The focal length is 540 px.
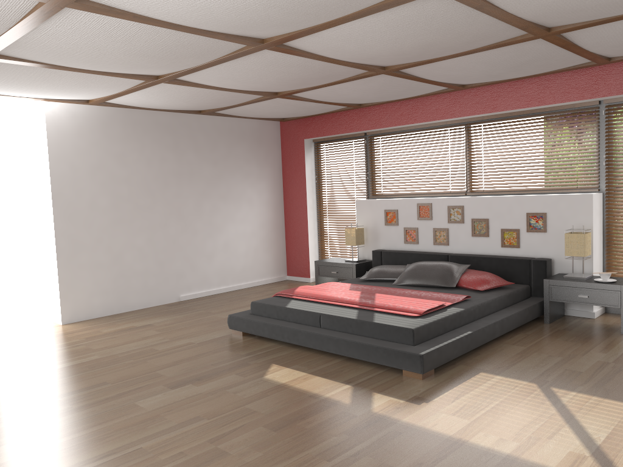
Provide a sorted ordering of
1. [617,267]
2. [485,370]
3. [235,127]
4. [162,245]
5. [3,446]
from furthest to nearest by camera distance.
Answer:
[235,127] > [162,245] > [617,267] > [485,370] > [3,446]

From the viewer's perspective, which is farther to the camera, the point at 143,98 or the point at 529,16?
the point at 143,98

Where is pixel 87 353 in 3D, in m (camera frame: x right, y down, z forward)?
(-1.97, 1.06, 4.75)

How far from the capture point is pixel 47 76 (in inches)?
170

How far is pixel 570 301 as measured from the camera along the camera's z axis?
4.91 metres

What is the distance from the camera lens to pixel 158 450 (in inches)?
113

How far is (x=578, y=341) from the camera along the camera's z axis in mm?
4477

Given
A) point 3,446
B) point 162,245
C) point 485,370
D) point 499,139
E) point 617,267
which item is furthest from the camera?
point 162,245

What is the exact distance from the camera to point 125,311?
6.43 meters

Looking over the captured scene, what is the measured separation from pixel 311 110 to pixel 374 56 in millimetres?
2639

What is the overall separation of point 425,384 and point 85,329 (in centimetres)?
373

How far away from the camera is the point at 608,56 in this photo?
15.2 ft

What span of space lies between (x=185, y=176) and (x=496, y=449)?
5.31 metres

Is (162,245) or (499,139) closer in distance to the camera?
(499,139)

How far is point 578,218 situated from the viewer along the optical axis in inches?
206

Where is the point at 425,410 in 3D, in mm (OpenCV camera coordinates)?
(683, 1058, 3230)

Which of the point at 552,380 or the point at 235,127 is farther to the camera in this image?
the point at 235,127

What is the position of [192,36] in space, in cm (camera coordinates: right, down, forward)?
(-77, -127, 348)

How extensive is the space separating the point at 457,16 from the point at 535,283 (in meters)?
3.09

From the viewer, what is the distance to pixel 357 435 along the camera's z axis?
293cm

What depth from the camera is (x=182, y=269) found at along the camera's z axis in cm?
698

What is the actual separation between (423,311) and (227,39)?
249cm

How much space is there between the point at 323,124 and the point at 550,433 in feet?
17.9
